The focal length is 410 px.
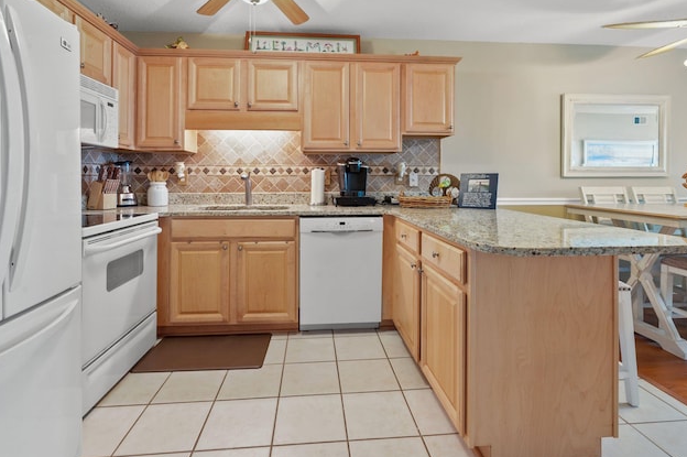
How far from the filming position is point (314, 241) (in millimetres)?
2881

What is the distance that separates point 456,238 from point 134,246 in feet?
5.92

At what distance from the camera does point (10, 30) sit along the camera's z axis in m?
1.02

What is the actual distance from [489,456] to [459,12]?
3017mm

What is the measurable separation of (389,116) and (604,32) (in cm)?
207

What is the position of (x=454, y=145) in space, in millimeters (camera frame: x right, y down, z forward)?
(995, -743, 3728)

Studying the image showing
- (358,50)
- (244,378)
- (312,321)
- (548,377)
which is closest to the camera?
(548,377)

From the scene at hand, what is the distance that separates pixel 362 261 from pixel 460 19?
209cm

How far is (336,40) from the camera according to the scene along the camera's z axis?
3.47 metres

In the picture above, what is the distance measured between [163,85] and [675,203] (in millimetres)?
4581

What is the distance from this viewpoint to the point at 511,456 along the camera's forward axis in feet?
4.92

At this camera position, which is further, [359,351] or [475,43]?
[475,43]

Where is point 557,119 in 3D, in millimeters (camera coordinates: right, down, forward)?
(1978, -1007, 3837)

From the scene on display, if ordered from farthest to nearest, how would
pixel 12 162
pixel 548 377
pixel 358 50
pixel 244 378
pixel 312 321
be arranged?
1. pixel 358 50
2. pixel 312 321
3. pixel 244 378
4. pixel 548 377
5. pixel 12 162

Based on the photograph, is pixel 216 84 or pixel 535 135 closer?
pixel 216 84

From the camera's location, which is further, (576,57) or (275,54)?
(576,57)

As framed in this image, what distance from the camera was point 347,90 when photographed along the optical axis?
3.23 metres

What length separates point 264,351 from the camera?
261 centimetres

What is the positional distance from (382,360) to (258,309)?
0.96 meters

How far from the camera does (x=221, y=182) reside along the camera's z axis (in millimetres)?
3497

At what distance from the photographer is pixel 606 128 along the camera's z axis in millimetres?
3941

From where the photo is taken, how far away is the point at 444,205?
3.04 meters

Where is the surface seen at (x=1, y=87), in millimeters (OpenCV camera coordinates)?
(-809, -333, 972)
